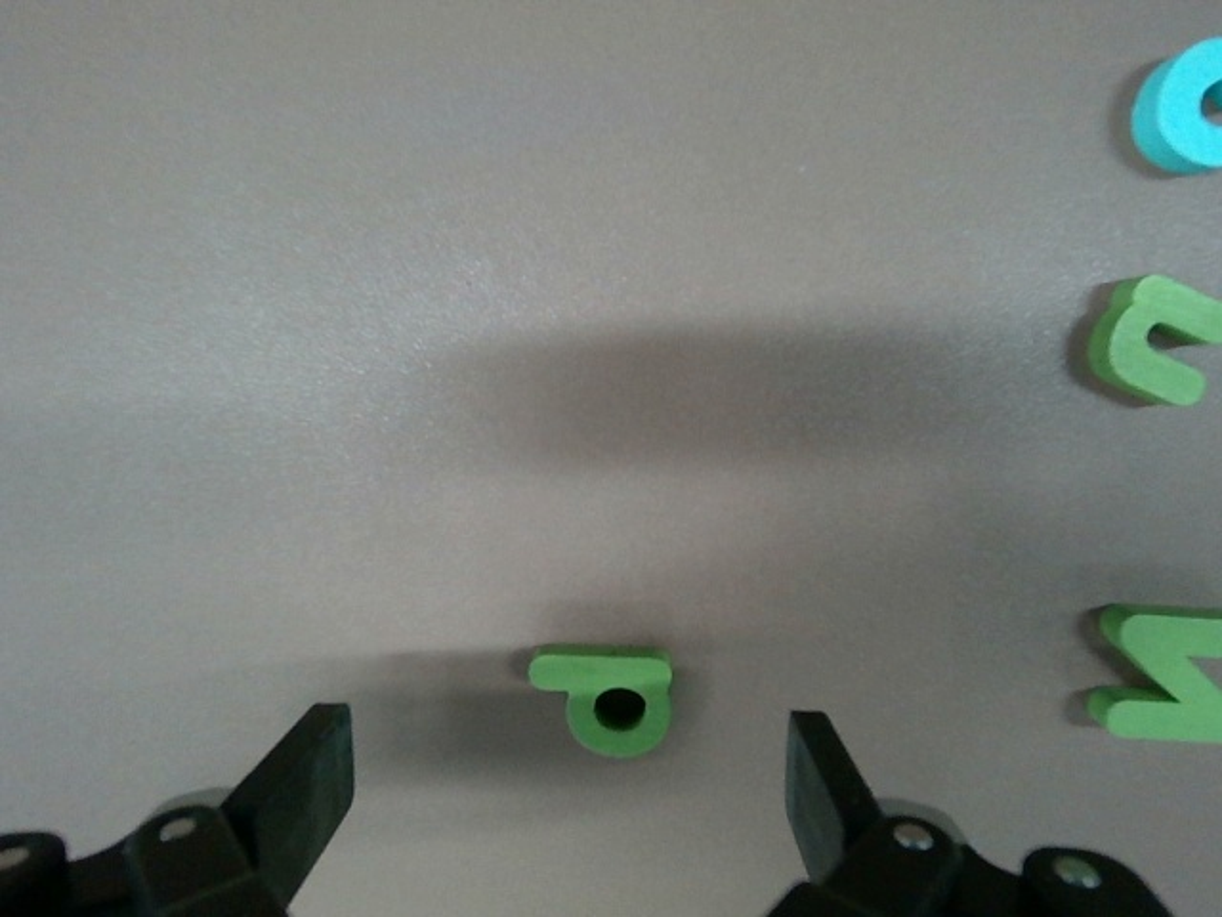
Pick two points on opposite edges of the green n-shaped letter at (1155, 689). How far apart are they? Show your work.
Real span ≈ 3.0 cm
Edge pixels: (1154, 737), (1159, 608)
Apparent span = sqrt((1159 - 1154)^2 + (737 - 608)^2) = 129 px
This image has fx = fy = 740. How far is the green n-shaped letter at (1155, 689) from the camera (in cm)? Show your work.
Distance from the camera = focal length * real span / apparent span = 740 * 3.0 / 129 = 17.2 cm
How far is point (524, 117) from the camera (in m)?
0.159
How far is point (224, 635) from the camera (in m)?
0.173
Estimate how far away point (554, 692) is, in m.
0.176
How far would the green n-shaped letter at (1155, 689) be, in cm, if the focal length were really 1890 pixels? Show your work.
Distance from the camera = focal length * real span / apparent span = 1890 * 3.0 / 129 = 44.0 cm
